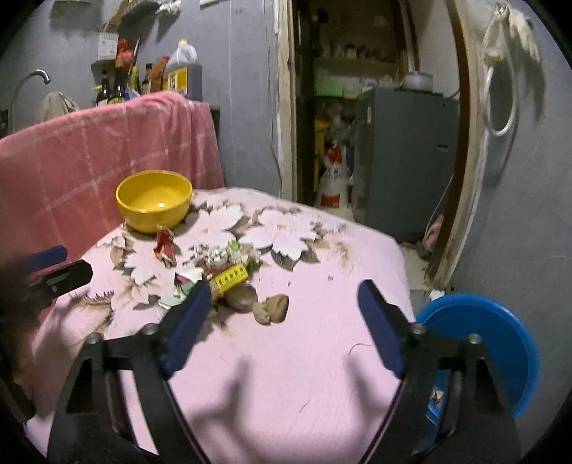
The camera sees the table at [322, 375] at a depth of 14.9 cm.
Taking depth into account, point [433, 246] and the table at [322, 375] are 111.2 cm apart.
Point [210, 240] lies at roughly 31.7 cm from the camera.
Point [386, 198] sits deeper in the scene than point [341, 296], by 82.2 cm.
The camera sees point [335, 359] at a depth of 16.2 cm.
The depth of point [315, 280] is 25.0 cm.
In this image, the depth of point [396, 190] is roughly 101.4 cm.
